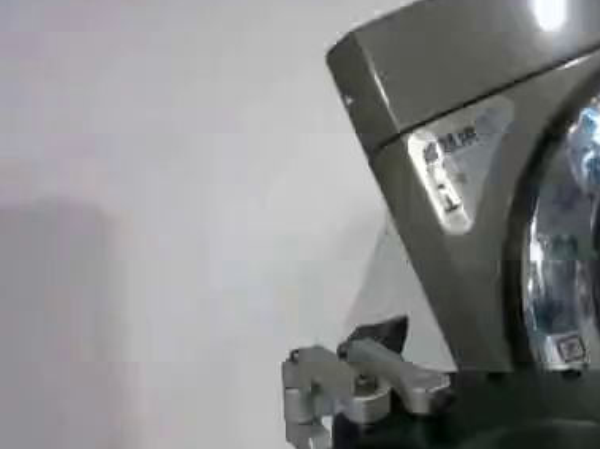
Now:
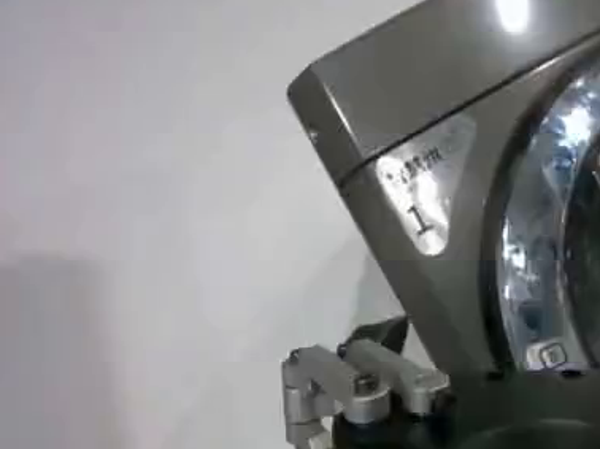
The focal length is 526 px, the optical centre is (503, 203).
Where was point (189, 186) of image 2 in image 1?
[211, 149]
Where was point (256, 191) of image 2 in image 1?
[276, 160]
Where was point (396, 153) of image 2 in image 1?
[430, 128]
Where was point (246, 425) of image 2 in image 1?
[244, 392]
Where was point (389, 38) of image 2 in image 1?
[435, 13]
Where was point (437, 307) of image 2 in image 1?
[458, 284]
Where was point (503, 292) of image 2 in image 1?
[527, 280]
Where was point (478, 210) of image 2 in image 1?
[508, 195]
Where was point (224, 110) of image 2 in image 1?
[253, 77]
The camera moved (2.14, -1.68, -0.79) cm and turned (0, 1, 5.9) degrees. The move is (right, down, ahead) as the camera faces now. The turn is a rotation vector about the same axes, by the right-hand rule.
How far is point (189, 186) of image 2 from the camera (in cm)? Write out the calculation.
In image 1: (211, 149)
Lens distortion: small
Without the rotation = (211, 149) rotated by (0, -1, -5.9) degrees = (195, 180)
Disparity in x = 195 - 189 = 6 px, too small to triangulate
Estimated depth: about 131.8 cm
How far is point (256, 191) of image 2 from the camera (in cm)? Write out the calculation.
In image 1: (276, 160)
Lens distortion: small
Without the rotation = (276, 160) rotated by (0, -1, -5.9) degrees = (262, 184)
Disparity in y = 184 - 191 = -7 px, too small to triangulate
Estimated depth: about 133.8 cm
